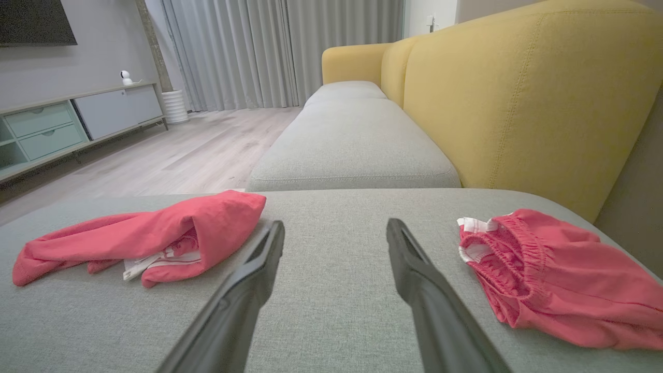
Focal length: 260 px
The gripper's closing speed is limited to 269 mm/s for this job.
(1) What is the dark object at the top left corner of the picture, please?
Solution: A wall-mounted screen, likely a TV.
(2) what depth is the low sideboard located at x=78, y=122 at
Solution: 184.9 cm
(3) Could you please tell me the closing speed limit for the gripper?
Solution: The gripper's closing speed limit is 269 mm/s.
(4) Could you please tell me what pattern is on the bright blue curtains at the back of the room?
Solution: The curtains are grey and look plain.
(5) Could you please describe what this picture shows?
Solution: A two-fingered gripper is held over a grey sofa seat with a piece of reddish-pink fabric on either side, in a living room with a low cabinet and curtains.
